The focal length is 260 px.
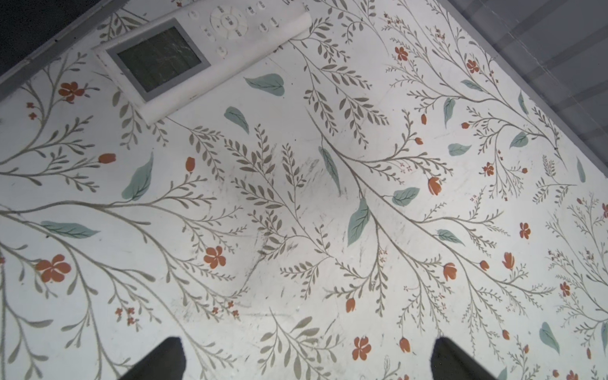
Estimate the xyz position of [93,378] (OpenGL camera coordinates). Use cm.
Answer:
(-12.2, -10.2, -14.8)

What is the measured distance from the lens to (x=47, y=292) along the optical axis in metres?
0.151

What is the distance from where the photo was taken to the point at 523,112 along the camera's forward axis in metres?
0.302

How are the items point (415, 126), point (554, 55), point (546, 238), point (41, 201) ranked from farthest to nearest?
1. point (554, 55)
2. point (546, 238)
3. point (415, 126)
4. point (41, 201)

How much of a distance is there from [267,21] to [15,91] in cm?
17.0

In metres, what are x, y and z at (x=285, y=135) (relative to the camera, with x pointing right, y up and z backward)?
(-0.015, 0.041, -0.213)

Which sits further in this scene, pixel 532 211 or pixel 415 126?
pixel 532 211

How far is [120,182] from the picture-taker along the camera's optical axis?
0.173 metres

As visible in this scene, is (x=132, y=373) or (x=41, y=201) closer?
(x=132, y=373)

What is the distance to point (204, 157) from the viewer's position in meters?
0.192

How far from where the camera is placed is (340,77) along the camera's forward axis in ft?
0.787

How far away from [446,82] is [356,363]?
26.6 centimetres

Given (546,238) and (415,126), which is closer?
(415,126)

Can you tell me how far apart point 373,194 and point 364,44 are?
0.137 m

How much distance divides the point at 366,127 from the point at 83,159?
21.2cm

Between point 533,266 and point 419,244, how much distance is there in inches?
5.46

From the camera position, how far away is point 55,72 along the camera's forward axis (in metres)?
0.176

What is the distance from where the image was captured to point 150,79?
0.176 m

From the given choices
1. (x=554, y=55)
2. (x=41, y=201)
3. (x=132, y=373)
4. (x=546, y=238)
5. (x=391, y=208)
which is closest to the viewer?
(x=132, y=373)

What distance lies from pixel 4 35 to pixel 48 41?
0.030 m

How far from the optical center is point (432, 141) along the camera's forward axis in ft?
0.838

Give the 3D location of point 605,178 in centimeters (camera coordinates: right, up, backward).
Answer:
(37.7, 1.3, -32.3)

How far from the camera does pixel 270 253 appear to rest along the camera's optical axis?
0.627 ft
